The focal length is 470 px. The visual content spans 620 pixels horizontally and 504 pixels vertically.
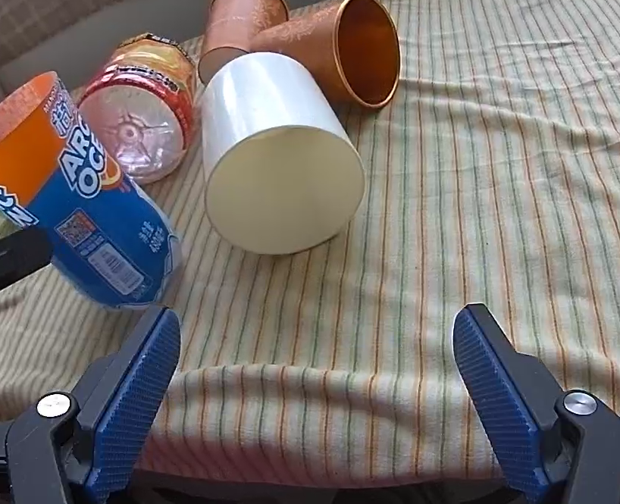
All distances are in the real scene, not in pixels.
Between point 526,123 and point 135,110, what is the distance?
236 mm

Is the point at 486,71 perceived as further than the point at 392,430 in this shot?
Yes

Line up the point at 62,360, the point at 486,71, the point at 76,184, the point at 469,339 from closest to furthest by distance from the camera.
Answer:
the point at 469,339, the point at 76,184, the point at 62,360, the point at 486,71

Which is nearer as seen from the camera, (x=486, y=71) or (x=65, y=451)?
(x=65, y=451)

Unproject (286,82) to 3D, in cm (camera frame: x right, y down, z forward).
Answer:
(-1.2, -8.2, 21.6)

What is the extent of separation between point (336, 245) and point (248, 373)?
0.077 m

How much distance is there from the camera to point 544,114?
0.227 meters

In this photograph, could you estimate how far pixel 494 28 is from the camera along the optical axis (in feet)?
0.945

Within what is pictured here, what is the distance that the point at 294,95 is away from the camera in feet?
0.674

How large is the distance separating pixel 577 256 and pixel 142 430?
173 mm

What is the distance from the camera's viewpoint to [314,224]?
225 millimetres

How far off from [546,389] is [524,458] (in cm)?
1.5

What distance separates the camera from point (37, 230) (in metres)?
0.177

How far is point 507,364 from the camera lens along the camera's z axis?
89mm

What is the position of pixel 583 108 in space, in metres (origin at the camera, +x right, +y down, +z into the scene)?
(0.153, -0.075, 0.219)

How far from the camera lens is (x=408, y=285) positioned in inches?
7.97

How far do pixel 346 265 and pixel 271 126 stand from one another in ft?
0.249

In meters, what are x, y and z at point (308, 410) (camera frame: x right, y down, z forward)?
(-0.001, 0.064, 0.181)

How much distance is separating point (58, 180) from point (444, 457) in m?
0.188

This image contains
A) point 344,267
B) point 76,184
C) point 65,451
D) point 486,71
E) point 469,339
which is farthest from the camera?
point 486,71

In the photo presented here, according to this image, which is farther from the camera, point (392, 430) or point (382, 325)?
point (382, 325)

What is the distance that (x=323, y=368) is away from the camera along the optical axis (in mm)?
193

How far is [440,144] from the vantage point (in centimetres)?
24.6
